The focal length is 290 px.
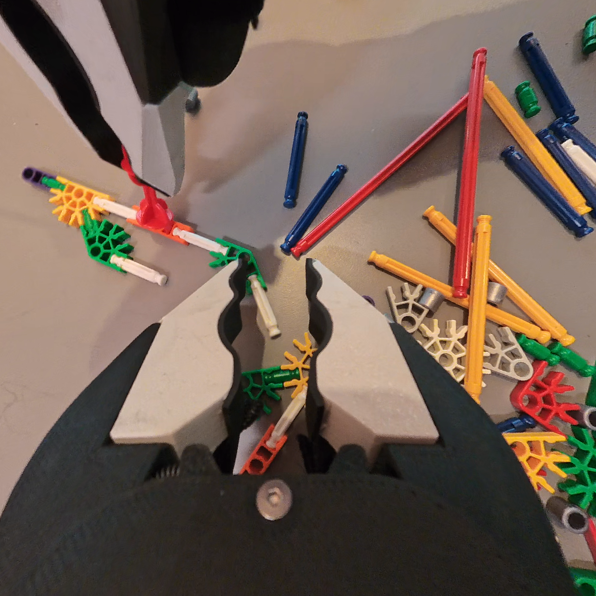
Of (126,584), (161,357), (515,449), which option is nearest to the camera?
(126,584)

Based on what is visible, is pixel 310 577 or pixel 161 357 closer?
pixel 310 577

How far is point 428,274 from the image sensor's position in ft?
0.50

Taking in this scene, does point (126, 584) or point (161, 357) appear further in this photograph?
point (161, 357)

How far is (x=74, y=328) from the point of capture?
15.7 cm

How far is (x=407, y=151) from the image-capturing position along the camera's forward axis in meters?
0.16

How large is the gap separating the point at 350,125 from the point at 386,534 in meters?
0.18

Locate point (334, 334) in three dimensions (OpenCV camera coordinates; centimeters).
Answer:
(1.1, 1.1, 9.0)

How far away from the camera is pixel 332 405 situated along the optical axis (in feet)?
0.23

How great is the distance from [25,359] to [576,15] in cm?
35.7

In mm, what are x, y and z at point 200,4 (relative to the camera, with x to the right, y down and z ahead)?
(-25, -73, 71)

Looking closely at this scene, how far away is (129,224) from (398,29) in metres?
0.19

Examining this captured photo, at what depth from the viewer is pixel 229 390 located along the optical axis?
0.07 metres

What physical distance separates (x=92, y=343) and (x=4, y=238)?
0.296 ft

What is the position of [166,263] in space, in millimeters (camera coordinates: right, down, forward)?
(-74, -20, 160)

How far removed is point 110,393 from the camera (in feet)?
0.23

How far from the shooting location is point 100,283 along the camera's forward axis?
0.524 feet

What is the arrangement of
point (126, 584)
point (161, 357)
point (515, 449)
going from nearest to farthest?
point (126, 584), point (161, 357), point (515, 449)

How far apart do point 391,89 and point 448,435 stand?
180 mm

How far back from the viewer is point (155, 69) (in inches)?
2.71

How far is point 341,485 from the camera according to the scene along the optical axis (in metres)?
0.05

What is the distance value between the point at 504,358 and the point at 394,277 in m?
0.06
